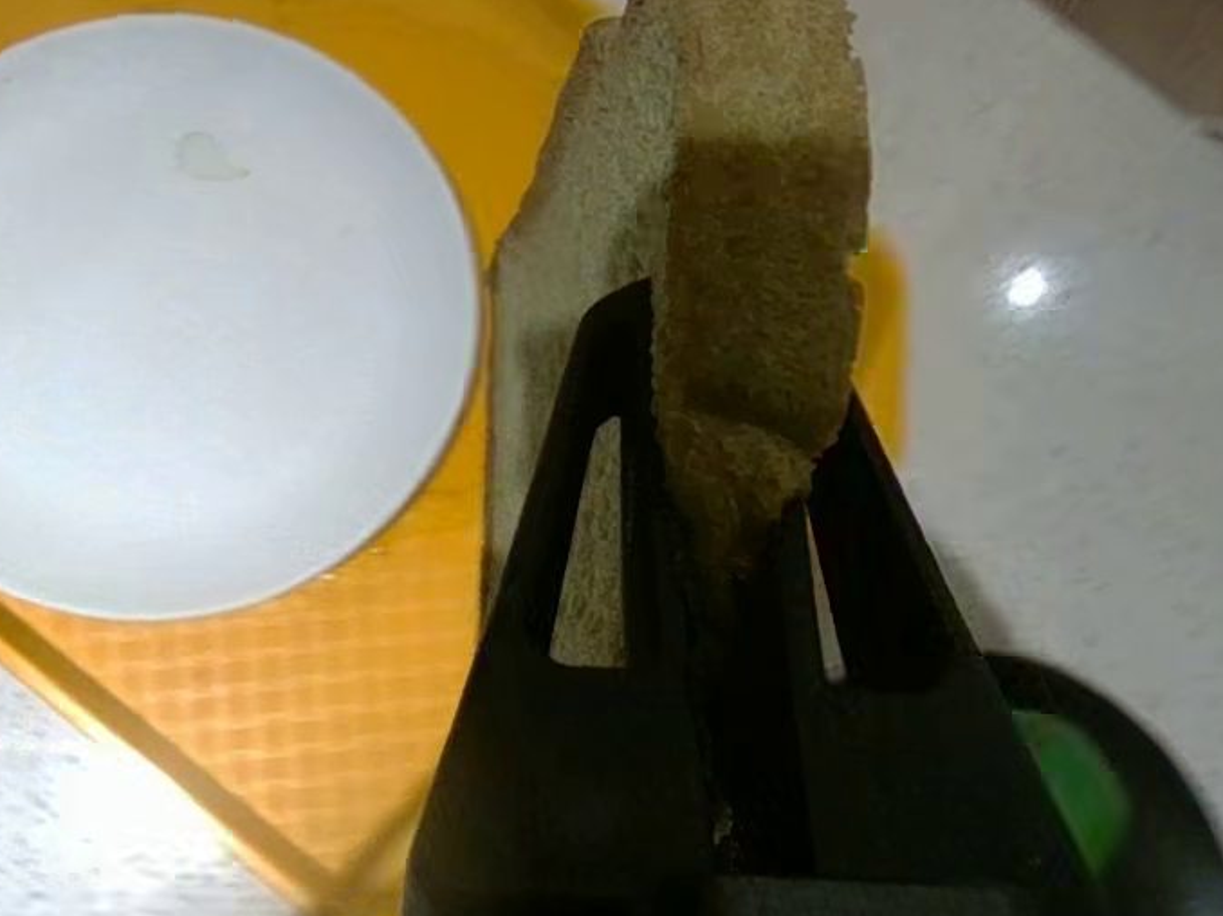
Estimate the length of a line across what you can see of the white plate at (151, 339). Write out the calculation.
Actual span ≈ 20.1 cm
Edges: (151, 17), (151, 617)
Span in pixels = 617 - 17 = 600 px
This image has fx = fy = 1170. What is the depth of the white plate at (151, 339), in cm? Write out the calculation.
Depth = focal length * actual span / span in pixels = 1170 * 20.1 / 600 = 39.2 cm
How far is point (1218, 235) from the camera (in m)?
0.473
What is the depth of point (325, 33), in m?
0.425
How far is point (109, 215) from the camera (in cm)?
39.1
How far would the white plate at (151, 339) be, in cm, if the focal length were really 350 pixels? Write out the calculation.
Depth = focal length * actual span / span in pixels = 350 * 20.1 / 600 = 11.7 cm
